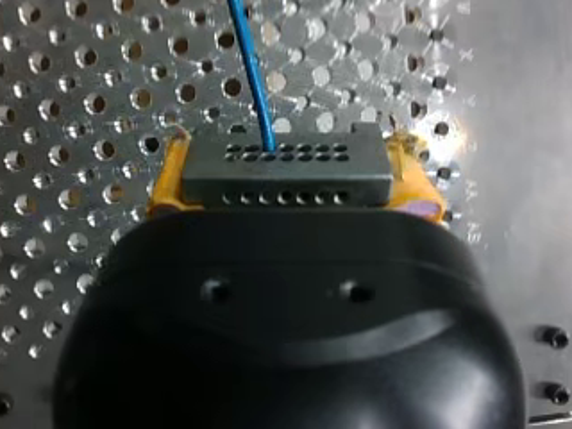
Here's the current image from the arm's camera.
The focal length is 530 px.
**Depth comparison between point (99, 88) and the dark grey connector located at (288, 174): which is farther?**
point (99, 88)

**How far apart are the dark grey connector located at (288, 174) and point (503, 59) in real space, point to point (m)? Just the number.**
0.163

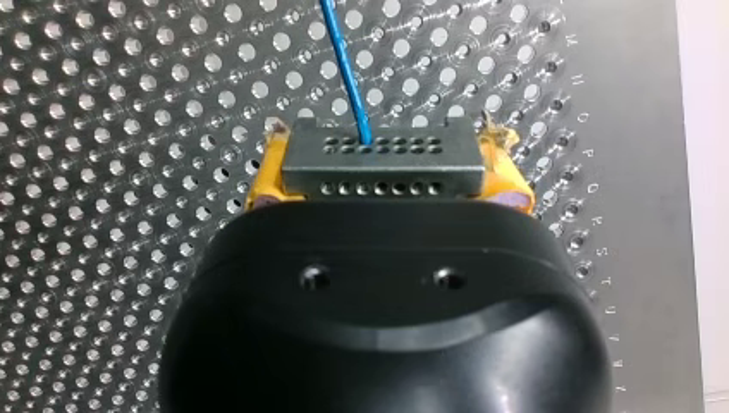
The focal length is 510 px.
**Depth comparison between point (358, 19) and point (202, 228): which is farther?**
point (202, 228)

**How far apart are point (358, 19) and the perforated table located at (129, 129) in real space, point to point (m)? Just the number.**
0.148

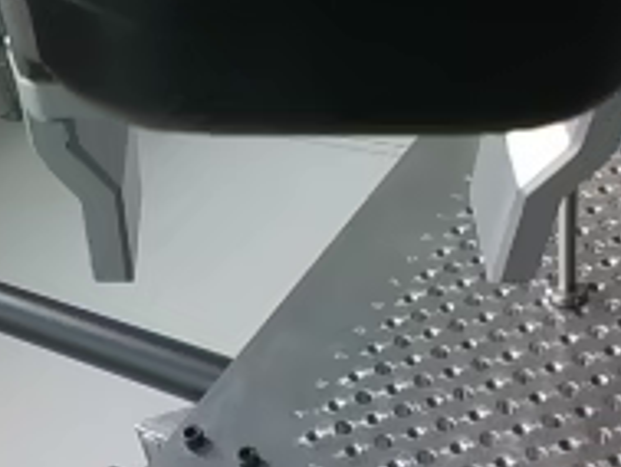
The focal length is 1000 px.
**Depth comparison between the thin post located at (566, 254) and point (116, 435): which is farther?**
point (116, 435)

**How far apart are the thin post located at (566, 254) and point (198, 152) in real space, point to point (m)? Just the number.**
1.552

